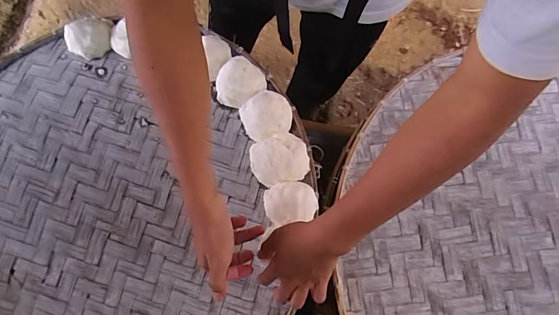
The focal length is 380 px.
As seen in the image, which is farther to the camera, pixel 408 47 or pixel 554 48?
pixel 408 47

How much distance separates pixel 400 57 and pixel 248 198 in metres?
0.92

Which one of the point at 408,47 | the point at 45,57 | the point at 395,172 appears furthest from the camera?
the point at 408,47

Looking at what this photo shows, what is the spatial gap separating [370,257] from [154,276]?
0.36m

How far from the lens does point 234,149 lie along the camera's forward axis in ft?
2.20

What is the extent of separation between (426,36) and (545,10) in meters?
1.16

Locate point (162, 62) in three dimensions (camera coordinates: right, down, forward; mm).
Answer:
(-128, -103, 419)

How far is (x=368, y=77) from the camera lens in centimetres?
132.3

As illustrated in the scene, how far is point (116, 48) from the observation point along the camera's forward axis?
2.289ft

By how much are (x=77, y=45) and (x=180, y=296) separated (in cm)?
48.0

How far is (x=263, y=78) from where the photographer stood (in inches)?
26.43

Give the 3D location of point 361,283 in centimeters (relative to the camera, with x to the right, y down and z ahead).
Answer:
(13.1, 20.1, 61.5)

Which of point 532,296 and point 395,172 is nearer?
point 395,172

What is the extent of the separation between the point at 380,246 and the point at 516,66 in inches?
15.26

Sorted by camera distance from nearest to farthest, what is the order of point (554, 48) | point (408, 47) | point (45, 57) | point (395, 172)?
point (554, 48), point (395, 172), point (45, 57), point (408, 47)

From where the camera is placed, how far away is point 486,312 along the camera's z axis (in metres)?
0.61

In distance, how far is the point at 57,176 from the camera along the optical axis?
0.66 m

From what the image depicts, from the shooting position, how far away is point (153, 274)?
0.64m

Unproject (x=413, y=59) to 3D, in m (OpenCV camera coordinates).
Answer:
(0.467, -0.342, 1.342)

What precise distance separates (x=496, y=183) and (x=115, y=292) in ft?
2.16

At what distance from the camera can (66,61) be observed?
724 millimetres

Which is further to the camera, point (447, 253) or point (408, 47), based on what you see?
point (408, 47)

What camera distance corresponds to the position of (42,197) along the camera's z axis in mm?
656
